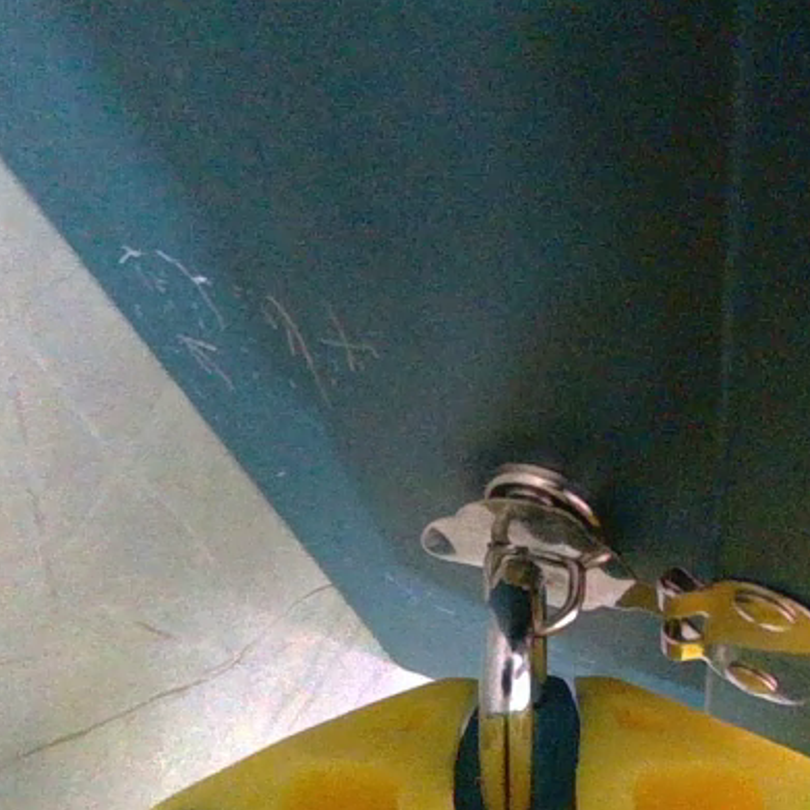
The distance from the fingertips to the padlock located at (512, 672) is 3 centimetres.
